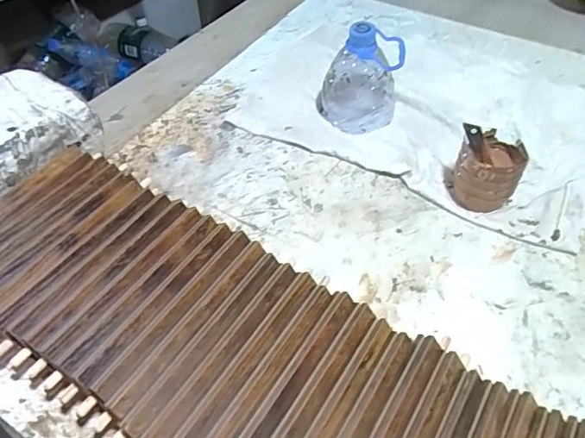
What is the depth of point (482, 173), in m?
0.490
